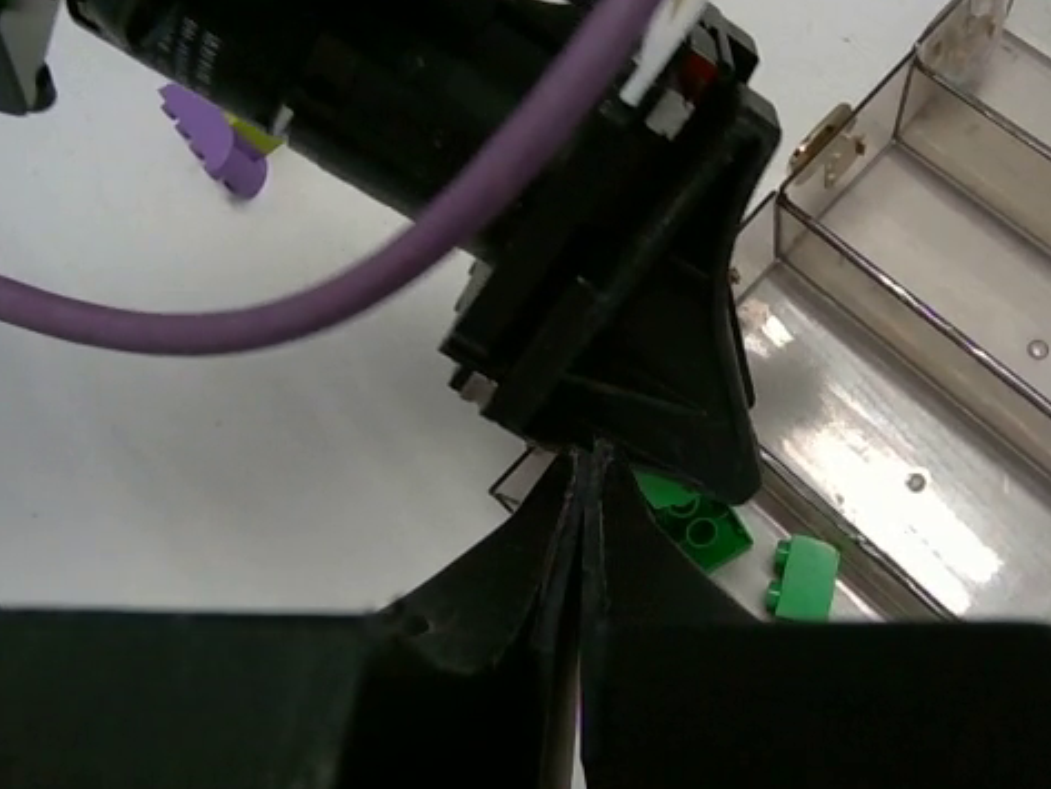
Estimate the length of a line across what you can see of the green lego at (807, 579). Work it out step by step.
Actual size: about 2.1 cm
Edges: (779, 574), (834, 585)
Size in the image = sqrt((834 - 779)^2 + (585 - 574)^2) = 56 px
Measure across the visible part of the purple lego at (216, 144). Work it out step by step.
Actual size: about 7.0 cm
Edges: (165, 87), (259, 191)
Size in the image = sqrt((259 - 165)^2 + (191 - 87)^2) = 140 px
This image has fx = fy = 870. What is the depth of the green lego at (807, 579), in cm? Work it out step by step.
Distance = focal length * actual size / size in the image = 870 * 2.1 / 56 = 32.6 cm
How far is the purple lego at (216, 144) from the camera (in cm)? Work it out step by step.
Distance = focal length * actual size / size in the image = 870 * 7.0 / 140 = 43.5 cm
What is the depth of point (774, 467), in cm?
36.6
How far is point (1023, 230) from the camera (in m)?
0.380
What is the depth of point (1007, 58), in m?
0.405
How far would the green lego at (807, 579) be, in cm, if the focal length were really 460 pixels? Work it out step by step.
Distance = focal length * actual size / size in the image = 460 * 2.1 / 56 = 17.2 cm
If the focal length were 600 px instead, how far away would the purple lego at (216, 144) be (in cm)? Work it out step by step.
Distance = focal length * actual size / size in the image = 600 * 7.0 / 140 = 30.0 cm
